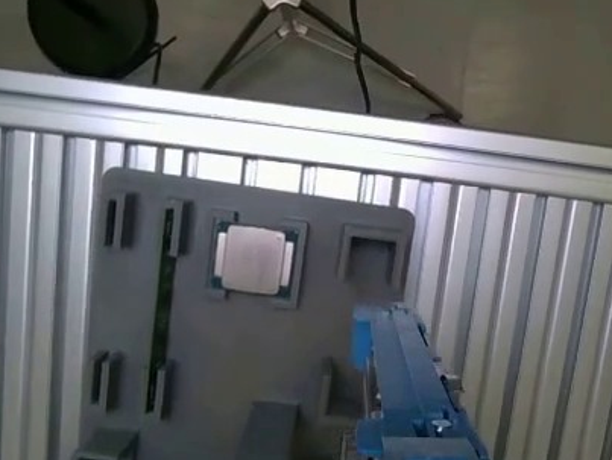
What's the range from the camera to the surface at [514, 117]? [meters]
1.177 m from the camera.
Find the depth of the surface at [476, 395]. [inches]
The surface at [476, 395] sits about 16.1 in away.
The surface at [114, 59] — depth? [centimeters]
117.0 cm, roughly.
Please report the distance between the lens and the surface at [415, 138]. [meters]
It's 0.401 m away.
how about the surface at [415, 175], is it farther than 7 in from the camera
Yes
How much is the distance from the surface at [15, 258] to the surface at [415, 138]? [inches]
Estimated: 10.9 in.
